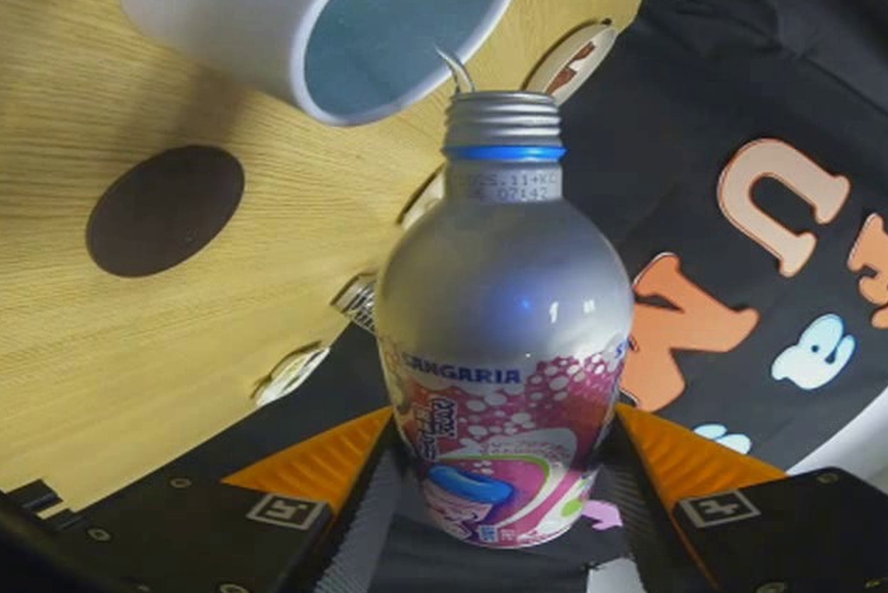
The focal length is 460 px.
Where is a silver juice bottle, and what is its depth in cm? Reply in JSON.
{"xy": [501, 313], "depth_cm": 9.0}
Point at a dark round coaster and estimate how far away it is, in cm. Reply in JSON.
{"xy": [165, 210], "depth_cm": 21.5}
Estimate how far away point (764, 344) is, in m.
0.826
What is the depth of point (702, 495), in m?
0.077
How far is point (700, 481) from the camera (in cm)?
8.4
